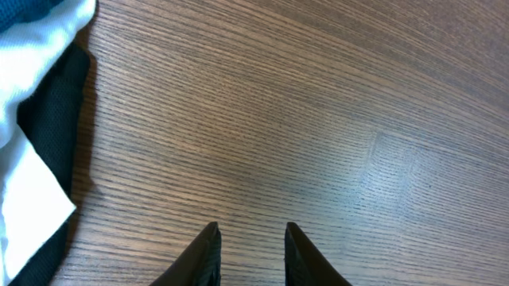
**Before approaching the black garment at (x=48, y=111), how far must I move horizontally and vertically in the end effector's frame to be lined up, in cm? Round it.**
8 cm left / 4 cm up.

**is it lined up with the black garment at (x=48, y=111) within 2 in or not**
no

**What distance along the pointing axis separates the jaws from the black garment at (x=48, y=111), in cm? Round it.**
2 cm.

